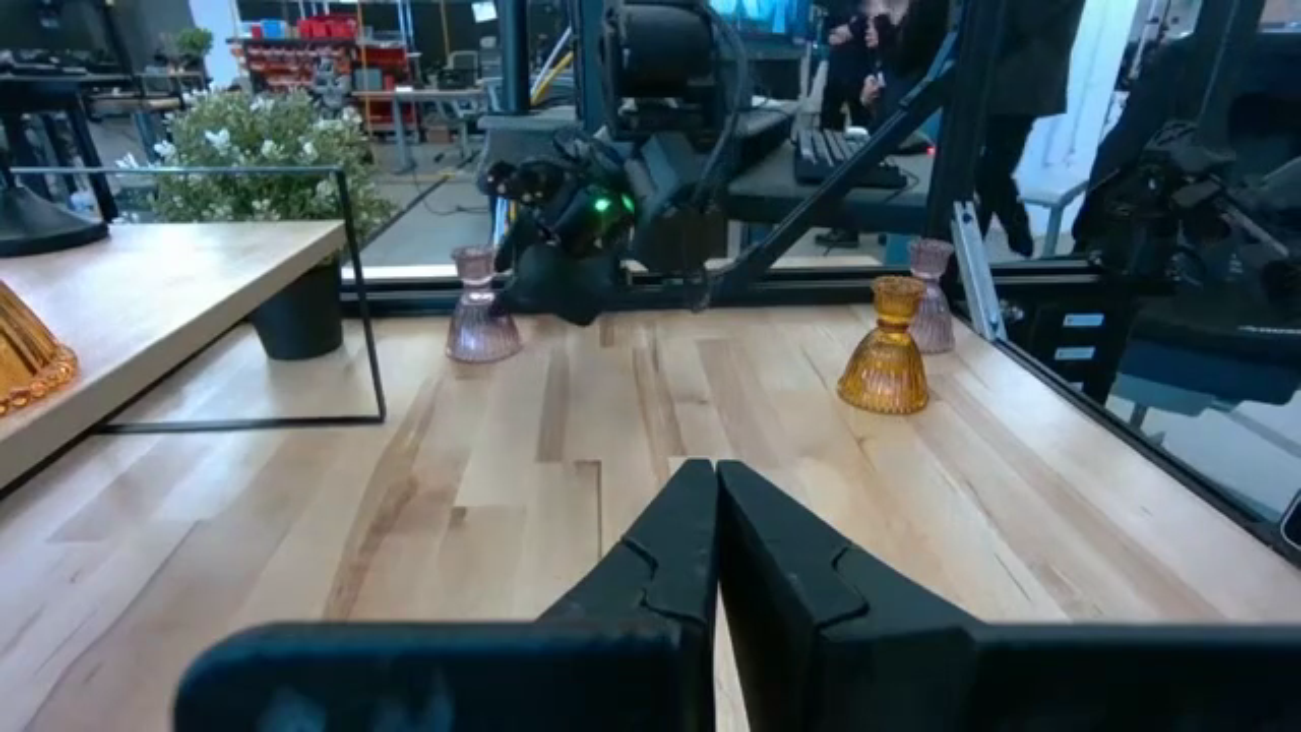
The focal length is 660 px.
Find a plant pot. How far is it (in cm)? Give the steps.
Position in the image: (295, 322)
Opposite edges: (260, 340), (340, 300)
Span in the image = sqrt((340 - 260)^2 + (340 - 300)^2) = 89 px
Actual span: about 7.4 cm
Depth = focal length * actual span / span in the image = 660 * 7.4 / 89 = 54.9 cm
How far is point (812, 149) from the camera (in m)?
0.993
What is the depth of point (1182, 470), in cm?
41.9
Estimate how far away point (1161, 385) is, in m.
1.346
